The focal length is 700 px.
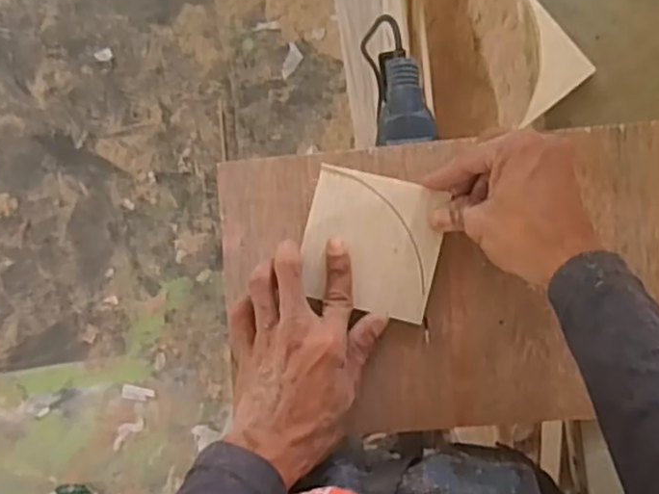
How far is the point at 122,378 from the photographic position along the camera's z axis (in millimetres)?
1335

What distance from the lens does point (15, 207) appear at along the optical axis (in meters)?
1.347

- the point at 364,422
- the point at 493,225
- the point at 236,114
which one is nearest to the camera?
the point at 493,225

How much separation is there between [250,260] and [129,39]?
947 mm

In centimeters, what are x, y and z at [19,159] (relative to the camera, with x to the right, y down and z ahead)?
(-57.5, -16.4, 133.8)

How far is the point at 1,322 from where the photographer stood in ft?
4.427

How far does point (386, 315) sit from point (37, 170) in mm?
1034

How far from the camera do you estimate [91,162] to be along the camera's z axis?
1338mm

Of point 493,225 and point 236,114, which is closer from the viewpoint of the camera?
point 493,225

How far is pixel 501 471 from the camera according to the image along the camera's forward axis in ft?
1.650

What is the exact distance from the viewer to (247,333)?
49.3 centimetres

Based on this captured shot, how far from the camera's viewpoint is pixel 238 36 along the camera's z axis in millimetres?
1317

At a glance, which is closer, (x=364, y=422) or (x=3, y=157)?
(x=364, y=422)

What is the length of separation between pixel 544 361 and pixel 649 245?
115mm

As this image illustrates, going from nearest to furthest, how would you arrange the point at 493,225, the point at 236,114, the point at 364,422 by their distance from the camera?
the point at 493,225 < the point at 364,422 < the point at 236,114

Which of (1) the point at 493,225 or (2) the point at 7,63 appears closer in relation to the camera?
(1) the point at 493,225

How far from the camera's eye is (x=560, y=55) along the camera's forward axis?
19.96 inches

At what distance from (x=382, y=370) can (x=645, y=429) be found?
0.665ft

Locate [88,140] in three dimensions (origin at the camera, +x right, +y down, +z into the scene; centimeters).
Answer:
(-44.9, -20.1, 133.6)

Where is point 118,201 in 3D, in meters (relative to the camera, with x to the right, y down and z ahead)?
(-0.395, -0.086, 1.340)

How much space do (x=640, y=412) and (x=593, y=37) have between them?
298 mm

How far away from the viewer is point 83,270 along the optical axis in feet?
4.415

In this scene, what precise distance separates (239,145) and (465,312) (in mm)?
890
